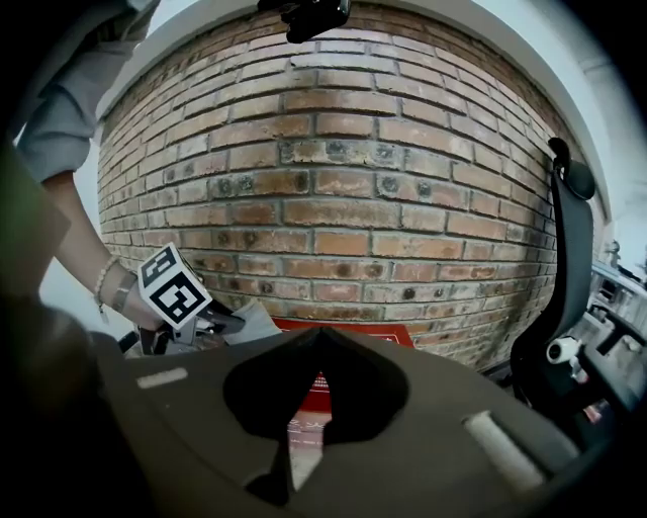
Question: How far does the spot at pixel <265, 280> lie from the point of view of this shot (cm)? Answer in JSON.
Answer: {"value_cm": 35.3}

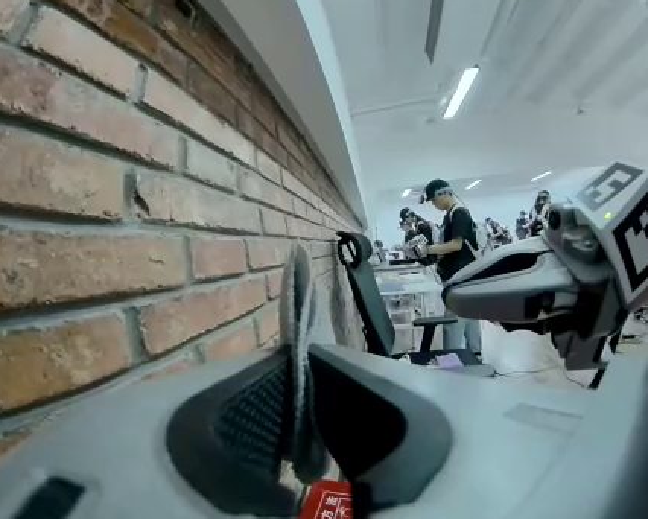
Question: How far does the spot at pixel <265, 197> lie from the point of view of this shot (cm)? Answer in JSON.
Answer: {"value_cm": 41.2}

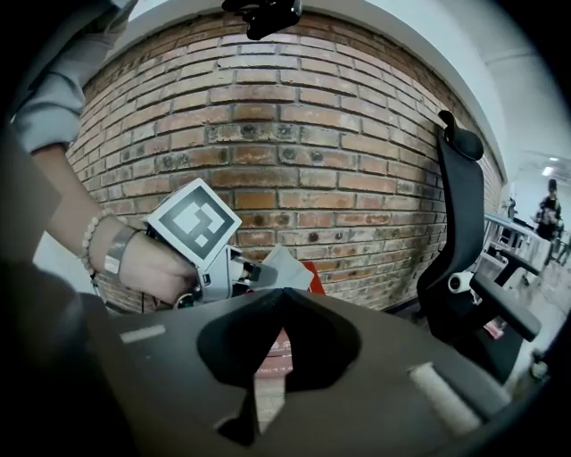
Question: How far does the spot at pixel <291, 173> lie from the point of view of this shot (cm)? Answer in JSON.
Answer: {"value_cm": 35.4}

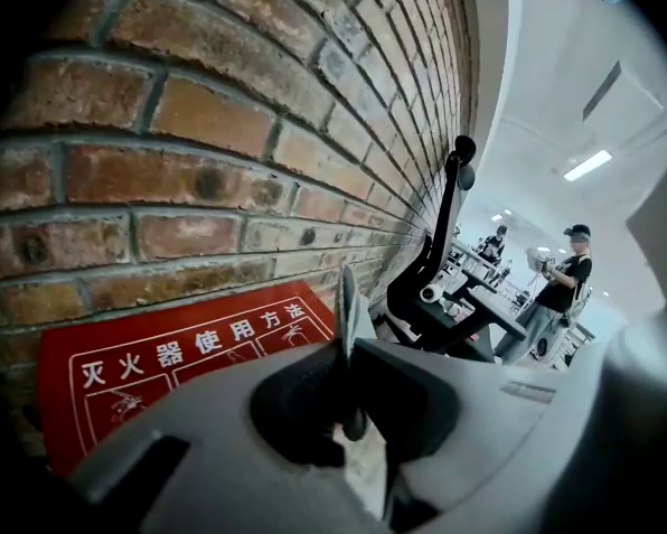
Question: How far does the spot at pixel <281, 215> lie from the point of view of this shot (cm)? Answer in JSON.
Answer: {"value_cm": 22.3}

